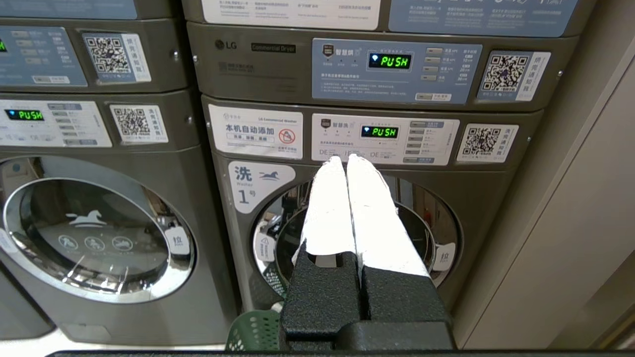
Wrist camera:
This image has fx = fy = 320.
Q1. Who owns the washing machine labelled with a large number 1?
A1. The photo can't tell us who owns that machine.

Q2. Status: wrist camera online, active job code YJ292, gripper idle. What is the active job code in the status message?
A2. The active job code is YJ292.

Q3. the depth at the laundry basket at (x=253, y=329) (cm)?
A3. 103.4 cm

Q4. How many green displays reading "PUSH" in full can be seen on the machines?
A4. Three green displays show the whole word "PUSH".

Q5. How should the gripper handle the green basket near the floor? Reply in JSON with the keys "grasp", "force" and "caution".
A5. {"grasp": "pinch the rim of the basket between the fingers", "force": "gentle, just enough to keep it from slipping", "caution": "avoid bumping the machine door beside it when lifting"}

